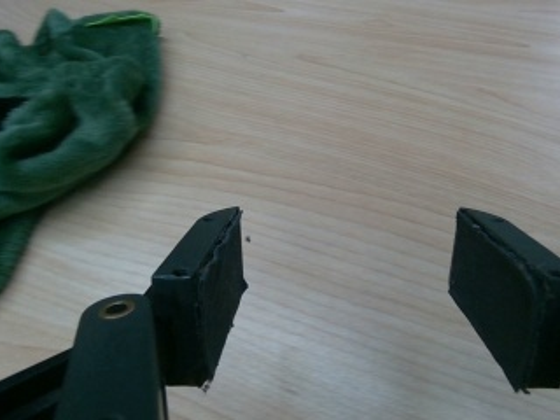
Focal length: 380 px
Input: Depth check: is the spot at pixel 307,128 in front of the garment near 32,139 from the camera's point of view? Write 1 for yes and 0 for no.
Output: 0
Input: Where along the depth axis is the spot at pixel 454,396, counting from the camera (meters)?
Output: 0.122 meters
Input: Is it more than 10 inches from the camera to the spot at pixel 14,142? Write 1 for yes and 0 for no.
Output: 0
